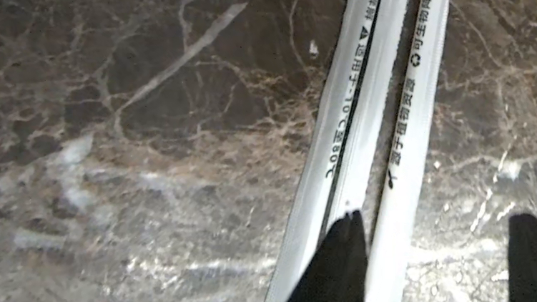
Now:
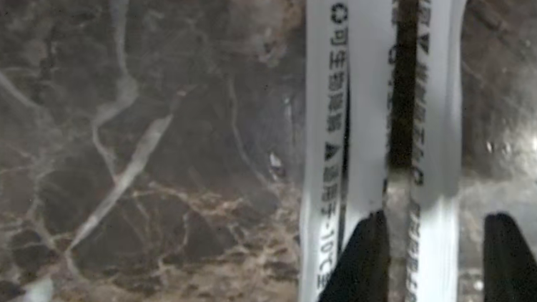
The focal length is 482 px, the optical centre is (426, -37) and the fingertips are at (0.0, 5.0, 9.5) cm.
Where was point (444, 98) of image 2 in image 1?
[438, 14]
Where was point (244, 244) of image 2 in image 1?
[273, 116]
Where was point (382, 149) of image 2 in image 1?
[393, 44]
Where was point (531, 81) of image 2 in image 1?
[485, 14]
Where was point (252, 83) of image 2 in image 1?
out of view
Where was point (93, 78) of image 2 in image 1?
out of view
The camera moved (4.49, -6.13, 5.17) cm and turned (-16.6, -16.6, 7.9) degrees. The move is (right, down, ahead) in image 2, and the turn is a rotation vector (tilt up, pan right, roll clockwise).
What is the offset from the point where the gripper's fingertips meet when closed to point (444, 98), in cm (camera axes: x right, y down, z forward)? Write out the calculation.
Match in image 1: (438, 14)
Lens distortion: small
Corrected for the turn = (438, 14) rotated by (16.6, 16.6, -7.9) degrees = (582, -141)
Disparity in y = -141 - 98 = -239 px
Pixels from centre = -141 - (-37) = -104 px
Depth = (focal length * move down - pixels from centre * move ahead) / disparity = (482 * (-6.13) - (-104) * 5.17) / (-239) = (-2954.66 - (-537.68)) / (-239) = -2416.98 / (-239) = 10.1 cm
Right of the camera = (x - centre x) * depth / focal length = (444 - 426) * 10.1 / 482 = 0.4 cm
Down from the camera = (y - centre y) * depth / focal length = (98 - (-37)) * 10.1 / 482 = 2.8 cm
Offset = (right, down, depth) - fingertips = (0.4, 2.8, 10.1) - (0.0, 5.0, 9.5) = (0.4, -2.2, 0.6) cm
Is that point where the fingertips would close? no
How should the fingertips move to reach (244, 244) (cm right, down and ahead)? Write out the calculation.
Match in image 1: (273, 116)
Lens distortion: small
Corrected for the turn = (273, 116) rotated by (16.6, 16.6, -7.9) degrees = (433, -24)
Disparity in y = -24 - 244 = -268 px
Pixels from centre = -24 - (-37) = 13 px
Depth = (focal length * move down - pixels from centre * move ahead) / disparity = (482 * (-6.13) - 13 * 5.17) / (-268) = (-2954.66 - 67.21) / (-268) = -3021.87 / (-268) = 11.3 cm
Right of the camera ~ -4.3 cm
Down from the camera ~ 6.2 cm
Offset = (right, down, depth) - fingertips = (-4.3, 6.2, 11.3) - (0.0, 5.0, 9.5) = (-4.3, 1.2, 1.8) cm
Is that point where the fingertips would close? maybe
